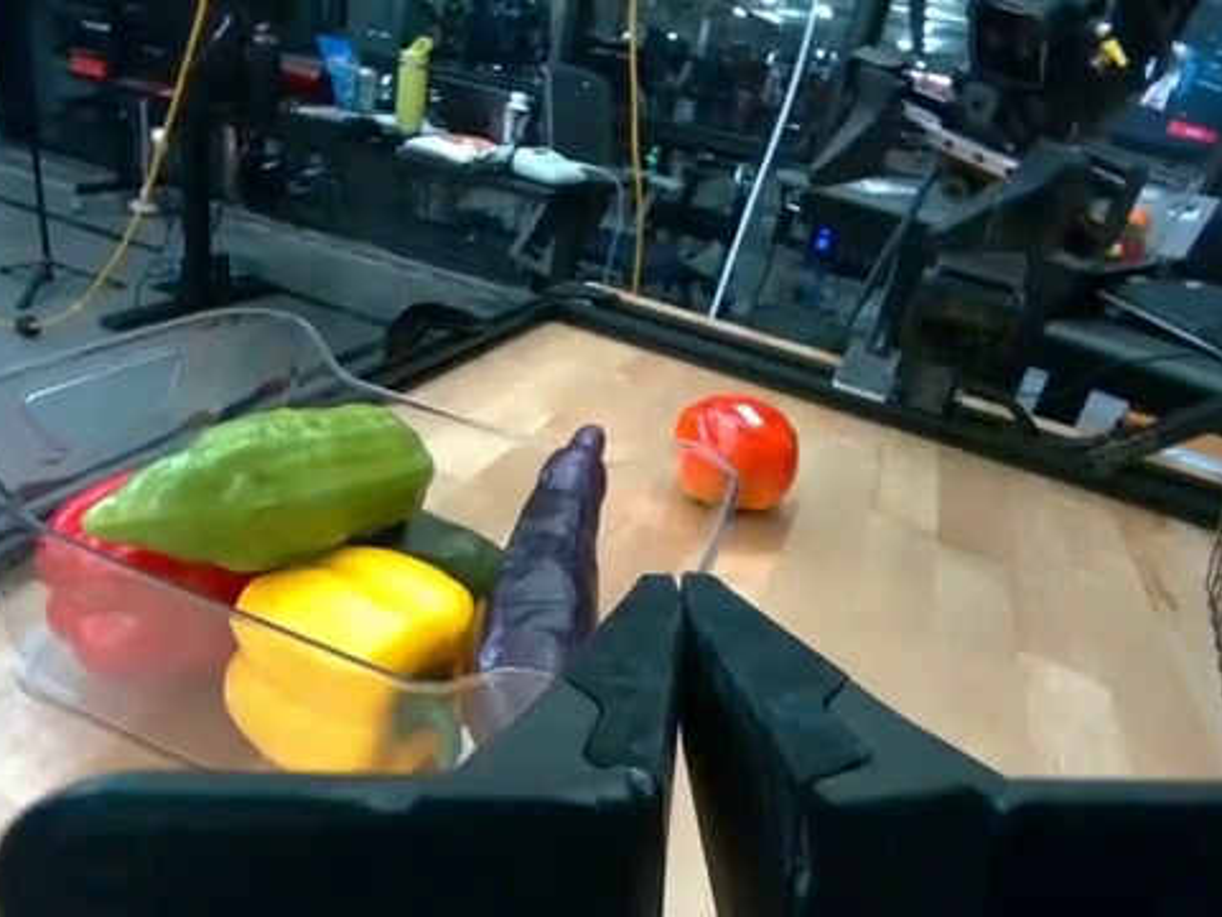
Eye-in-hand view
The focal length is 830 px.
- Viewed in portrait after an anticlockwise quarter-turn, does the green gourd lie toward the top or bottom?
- Bottom.
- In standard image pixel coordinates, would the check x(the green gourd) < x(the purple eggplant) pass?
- Yes.
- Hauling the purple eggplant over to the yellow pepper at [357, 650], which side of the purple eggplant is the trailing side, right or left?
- Right.
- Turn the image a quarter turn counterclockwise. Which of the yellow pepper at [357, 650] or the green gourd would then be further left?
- The green gourd.
